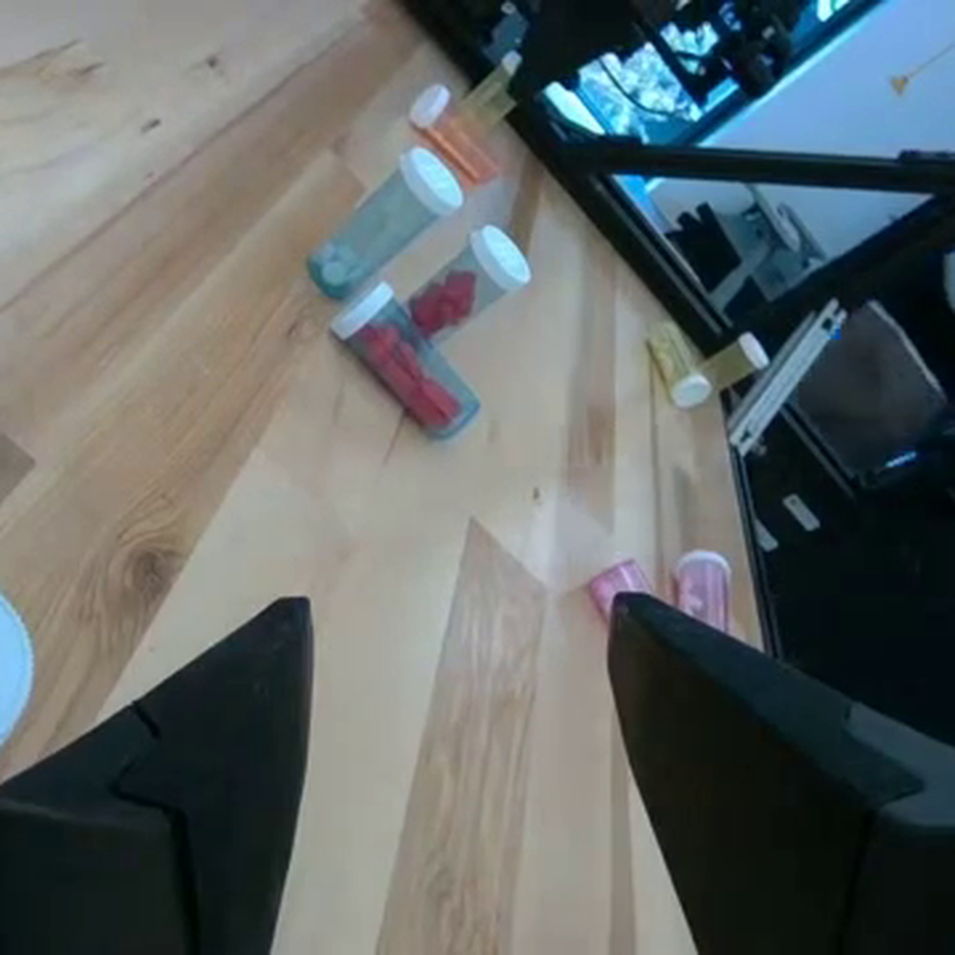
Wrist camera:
how far ahead along the gripper direction is the white cap seen at (431,181)
I need it in millimeters.
Answer: 228 mm
Give the vertical distance between the gripper's pointing direction and the white cap seen at (431,181) in the hand-mounted camera view. I need it in millimeters.
Answer: Up: 53 mm
